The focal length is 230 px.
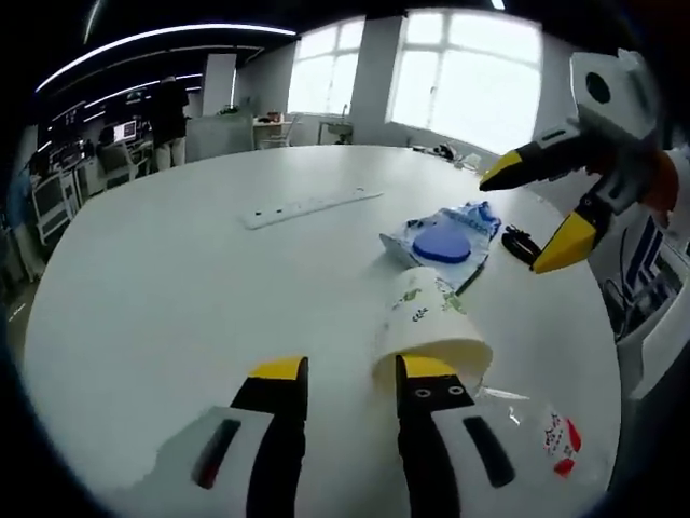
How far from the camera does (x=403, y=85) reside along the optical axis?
218.1cm

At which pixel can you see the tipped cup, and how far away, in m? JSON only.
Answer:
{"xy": [426, 323], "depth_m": 0.115}

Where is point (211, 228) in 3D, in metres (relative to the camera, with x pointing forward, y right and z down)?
(0.273, -0.197, -0.040)

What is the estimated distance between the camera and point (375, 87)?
2399 mm

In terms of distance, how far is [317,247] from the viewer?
10.57 inches

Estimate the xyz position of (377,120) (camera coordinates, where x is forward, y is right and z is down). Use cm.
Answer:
(259.7, 33.4, -179.1)

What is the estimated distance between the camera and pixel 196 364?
12.3 cm

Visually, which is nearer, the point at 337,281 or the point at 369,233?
the point at 337,281

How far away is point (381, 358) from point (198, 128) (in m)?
1.519

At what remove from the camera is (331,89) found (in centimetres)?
293.5

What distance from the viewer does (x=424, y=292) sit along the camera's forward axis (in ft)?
0.461

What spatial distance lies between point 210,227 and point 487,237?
426 millimetres

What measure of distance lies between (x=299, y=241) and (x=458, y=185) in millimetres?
667

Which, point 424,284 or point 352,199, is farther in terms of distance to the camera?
point 352,199

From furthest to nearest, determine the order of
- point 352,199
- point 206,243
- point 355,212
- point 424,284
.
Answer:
point 352,199 → point 355,212 → point 206,243 → point 424,284

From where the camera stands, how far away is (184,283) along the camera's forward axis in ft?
0.603

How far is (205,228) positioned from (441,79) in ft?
9.151

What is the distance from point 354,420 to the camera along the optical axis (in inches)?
4.54
